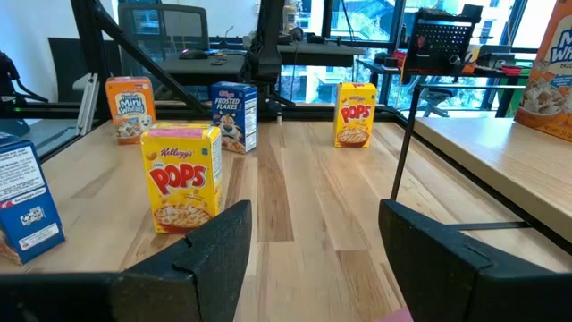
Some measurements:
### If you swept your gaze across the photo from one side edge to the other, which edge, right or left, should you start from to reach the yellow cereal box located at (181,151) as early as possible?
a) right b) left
b

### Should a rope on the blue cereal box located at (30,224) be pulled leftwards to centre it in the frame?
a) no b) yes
a

